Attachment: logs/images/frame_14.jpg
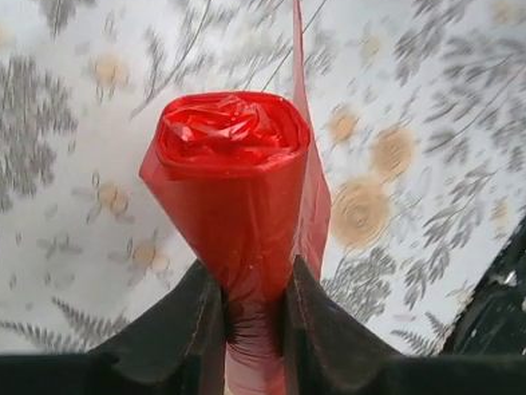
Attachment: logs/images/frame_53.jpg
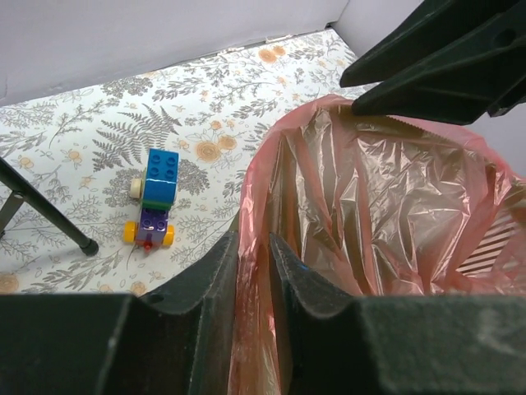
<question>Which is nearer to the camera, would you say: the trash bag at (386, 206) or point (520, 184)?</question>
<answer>trash bag at (386, 206)</answer>
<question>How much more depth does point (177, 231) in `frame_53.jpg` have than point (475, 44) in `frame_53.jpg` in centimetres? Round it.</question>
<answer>29</answer>
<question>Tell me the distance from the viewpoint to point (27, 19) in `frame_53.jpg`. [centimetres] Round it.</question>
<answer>38</answer>
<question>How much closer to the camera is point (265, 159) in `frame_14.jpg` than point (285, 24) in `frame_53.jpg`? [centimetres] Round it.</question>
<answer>63</answer>
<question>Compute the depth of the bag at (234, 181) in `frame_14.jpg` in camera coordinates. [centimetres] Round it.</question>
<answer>10</answer>
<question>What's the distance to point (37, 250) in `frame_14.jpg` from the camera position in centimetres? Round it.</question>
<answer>25</answer>
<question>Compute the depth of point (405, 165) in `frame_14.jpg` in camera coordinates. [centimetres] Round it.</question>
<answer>32</answer>
